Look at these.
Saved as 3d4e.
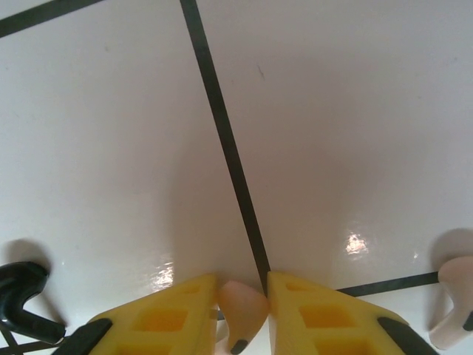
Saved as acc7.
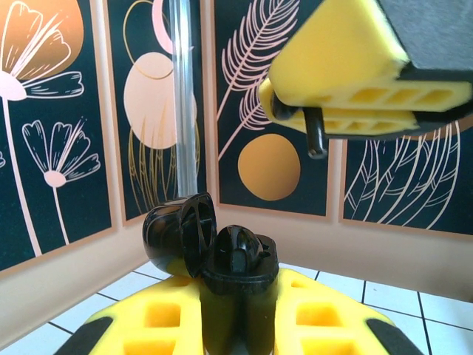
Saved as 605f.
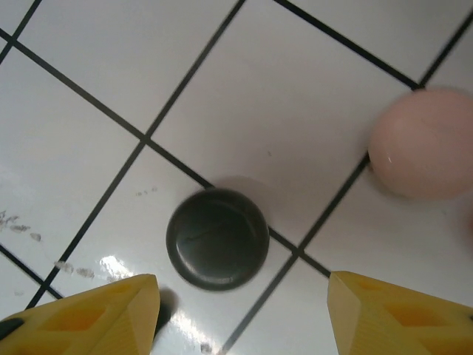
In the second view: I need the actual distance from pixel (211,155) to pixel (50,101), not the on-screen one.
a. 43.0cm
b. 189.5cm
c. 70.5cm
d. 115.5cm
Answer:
a
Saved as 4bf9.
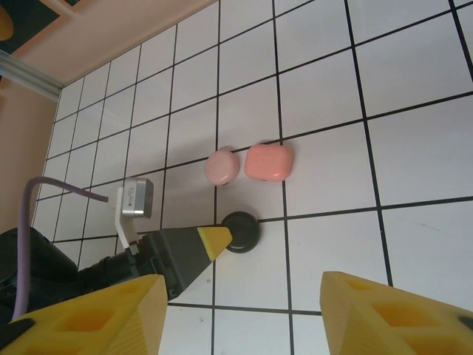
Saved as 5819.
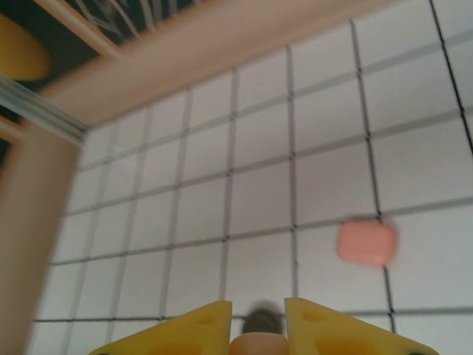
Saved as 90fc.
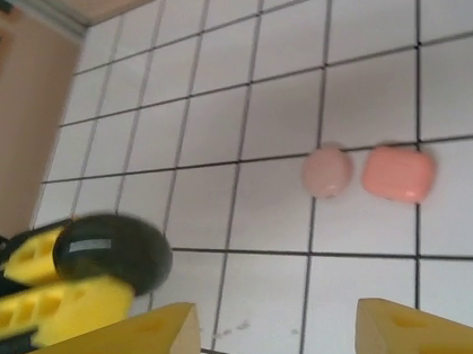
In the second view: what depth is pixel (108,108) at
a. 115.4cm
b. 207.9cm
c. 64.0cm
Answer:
c
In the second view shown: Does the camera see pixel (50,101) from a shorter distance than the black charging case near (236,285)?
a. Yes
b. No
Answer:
b
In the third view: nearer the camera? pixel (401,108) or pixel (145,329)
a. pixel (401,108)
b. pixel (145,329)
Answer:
b
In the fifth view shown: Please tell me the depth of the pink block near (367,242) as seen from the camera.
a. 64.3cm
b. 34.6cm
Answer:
b
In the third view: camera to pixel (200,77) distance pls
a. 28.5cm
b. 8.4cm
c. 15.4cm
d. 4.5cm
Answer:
c
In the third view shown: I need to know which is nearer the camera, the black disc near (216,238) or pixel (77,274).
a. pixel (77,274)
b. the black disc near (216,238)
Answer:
b
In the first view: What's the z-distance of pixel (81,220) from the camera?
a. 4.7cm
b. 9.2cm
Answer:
b
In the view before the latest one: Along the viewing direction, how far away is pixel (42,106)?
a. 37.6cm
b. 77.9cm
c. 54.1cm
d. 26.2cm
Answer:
b
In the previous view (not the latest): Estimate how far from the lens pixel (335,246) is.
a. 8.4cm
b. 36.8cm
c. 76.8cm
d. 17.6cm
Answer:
b
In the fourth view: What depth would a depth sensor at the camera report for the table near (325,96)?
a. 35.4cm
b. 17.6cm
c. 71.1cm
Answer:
a
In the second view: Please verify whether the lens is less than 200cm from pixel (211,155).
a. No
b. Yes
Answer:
b
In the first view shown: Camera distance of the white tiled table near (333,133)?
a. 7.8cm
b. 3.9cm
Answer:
a
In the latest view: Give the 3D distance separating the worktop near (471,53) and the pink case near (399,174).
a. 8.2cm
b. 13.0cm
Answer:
b
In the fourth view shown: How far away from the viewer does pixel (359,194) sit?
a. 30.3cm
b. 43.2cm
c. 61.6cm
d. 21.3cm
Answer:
a
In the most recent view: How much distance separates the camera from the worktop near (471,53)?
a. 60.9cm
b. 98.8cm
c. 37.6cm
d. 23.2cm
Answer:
c
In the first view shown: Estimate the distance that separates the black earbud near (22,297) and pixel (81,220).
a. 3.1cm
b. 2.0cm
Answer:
a
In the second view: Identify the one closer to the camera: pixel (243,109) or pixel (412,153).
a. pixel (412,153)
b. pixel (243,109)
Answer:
a
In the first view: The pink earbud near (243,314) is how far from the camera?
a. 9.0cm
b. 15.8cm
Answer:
a
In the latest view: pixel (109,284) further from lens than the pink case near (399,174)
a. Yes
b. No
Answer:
b
